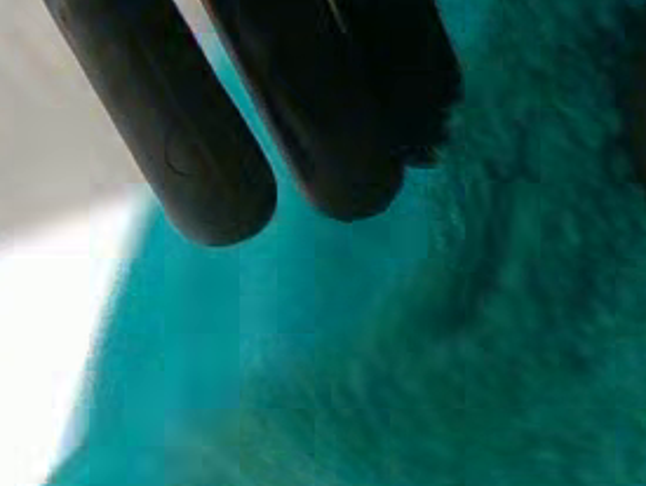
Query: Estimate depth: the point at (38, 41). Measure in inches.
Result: 27.7 inches
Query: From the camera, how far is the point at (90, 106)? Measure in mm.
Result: 723 millimeters
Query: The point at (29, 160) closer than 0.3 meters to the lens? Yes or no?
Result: no
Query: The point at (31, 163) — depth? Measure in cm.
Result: 72.0 centimeters
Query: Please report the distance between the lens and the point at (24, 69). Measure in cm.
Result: 70.4 centimeters
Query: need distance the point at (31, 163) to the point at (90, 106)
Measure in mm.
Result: 59 millimeters
